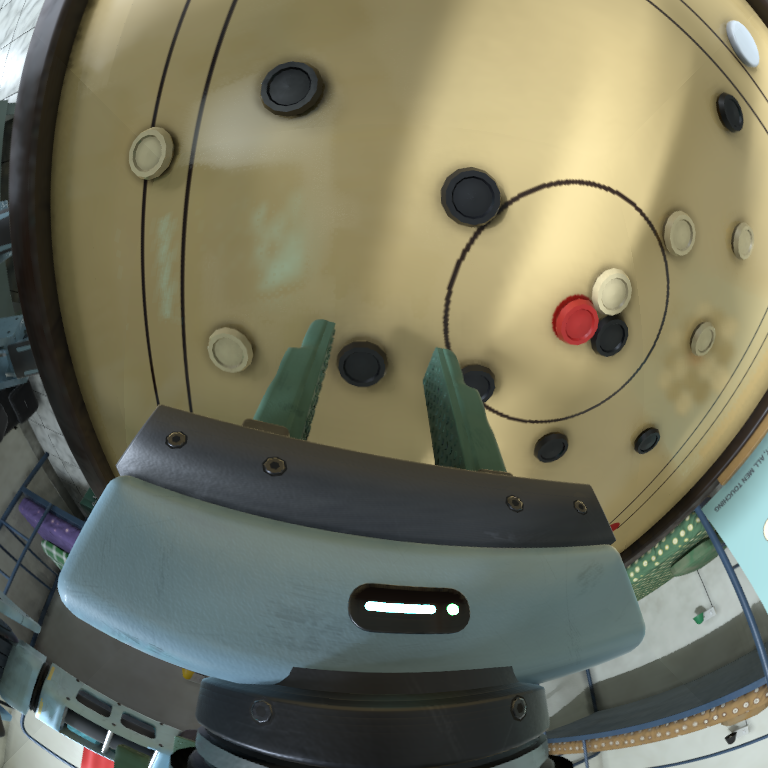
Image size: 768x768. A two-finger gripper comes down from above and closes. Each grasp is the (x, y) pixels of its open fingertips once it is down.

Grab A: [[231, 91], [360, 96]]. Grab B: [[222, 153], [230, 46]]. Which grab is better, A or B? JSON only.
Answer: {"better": "A", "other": "misses"}

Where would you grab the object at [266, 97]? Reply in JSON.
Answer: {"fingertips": [[254, 127], [336, 56]]}

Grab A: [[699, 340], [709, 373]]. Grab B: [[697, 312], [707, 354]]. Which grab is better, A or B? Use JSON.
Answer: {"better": "B", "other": "finger_hits_object"}

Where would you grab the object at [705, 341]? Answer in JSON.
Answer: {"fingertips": [[685, 363], [714, 310]]}

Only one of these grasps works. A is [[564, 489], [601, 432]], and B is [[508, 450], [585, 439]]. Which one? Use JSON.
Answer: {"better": "B", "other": "misses"}

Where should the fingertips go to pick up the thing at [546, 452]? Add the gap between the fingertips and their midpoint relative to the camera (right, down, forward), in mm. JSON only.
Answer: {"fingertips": [[521, 459], [577, 428]], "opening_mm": 52, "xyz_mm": [133, 49, 240]}

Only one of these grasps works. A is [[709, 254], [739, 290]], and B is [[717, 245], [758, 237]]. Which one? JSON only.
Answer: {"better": "B", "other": "misses"}

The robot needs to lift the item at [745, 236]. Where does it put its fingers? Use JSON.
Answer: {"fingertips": [[734, 269], [744, 209]]}

